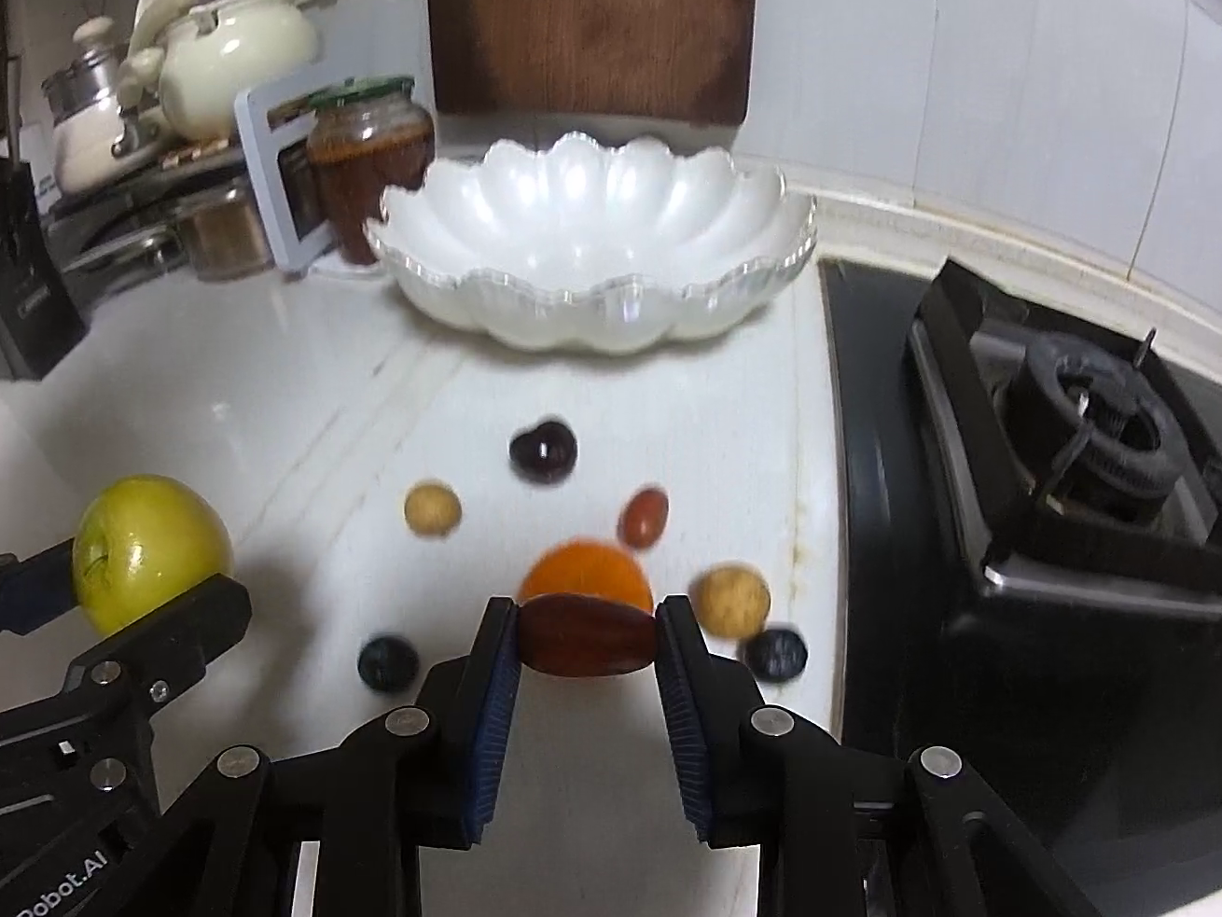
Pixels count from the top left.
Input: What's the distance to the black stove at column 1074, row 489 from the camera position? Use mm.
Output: About 204 mm.
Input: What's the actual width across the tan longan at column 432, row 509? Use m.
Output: 0.024 m
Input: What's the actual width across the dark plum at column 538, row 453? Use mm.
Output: My estimate is 29 mm.
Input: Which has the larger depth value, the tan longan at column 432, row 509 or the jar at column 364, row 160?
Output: The jar sits farther back.
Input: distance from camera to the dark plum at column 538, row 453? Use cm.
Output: The depth is 23.8 cm.
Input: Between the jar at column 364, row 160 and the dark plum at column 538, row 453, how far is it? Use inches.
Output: approx 10.9 in
